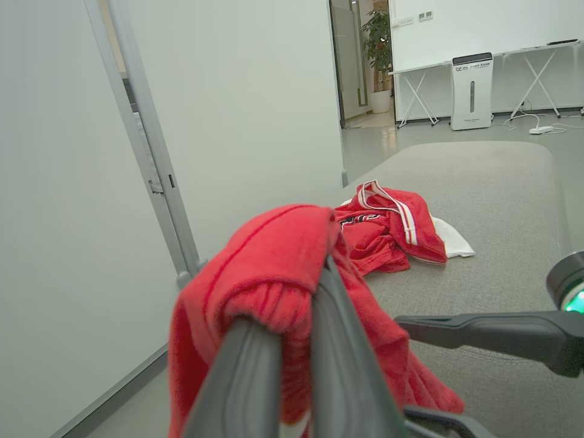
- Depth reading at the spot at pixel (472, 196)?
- That's 65.6 centimeters.
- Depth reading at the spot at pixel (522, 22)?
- That's 264.9 centimeters.
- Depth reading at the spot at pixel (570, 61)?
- That's 259.7 centimeters.
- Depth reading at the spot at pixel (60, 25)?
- That's 53.8 centimeters.
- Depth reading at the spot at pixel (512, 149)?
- That's 96.3 centimeters.
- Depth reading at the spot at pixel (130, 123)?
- That's 67.8 centimeters.
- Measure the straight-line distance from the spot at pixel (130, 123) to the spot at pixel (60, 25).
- About 22.0 centimeters, straight-line.
